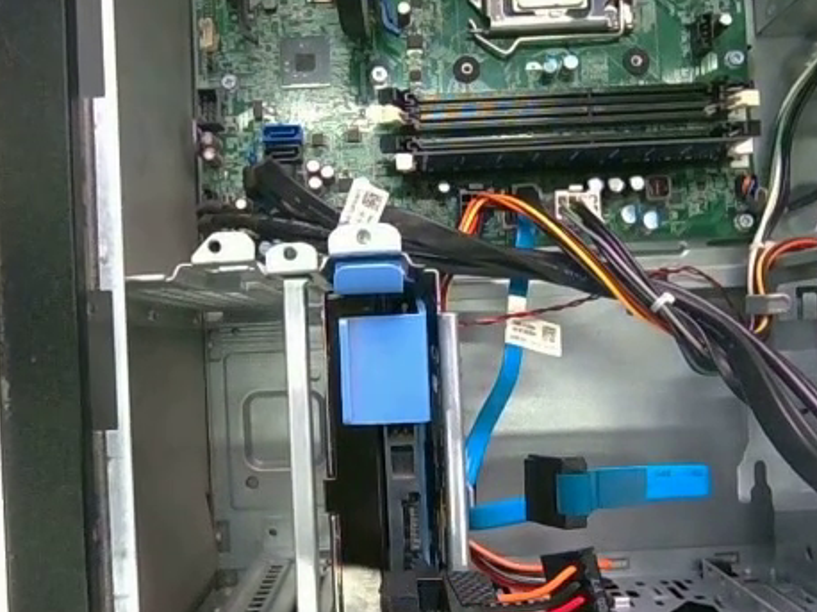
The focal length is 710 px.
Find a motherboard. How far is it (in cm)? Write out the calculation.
Pixel: (439, 47)
Edge pixels: (197, 67), (748, 67)
Size in pixels = 748 − 197 = 551 px
Real size ≈ 24.4 cm
Depth = focal length × real size / size in pixels = 710 × 24.4 / 551 = 31.4 cm
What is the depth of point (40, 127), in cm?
15.6
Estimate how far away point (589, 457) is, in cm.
32.8
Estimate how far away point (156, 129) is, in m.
0.255
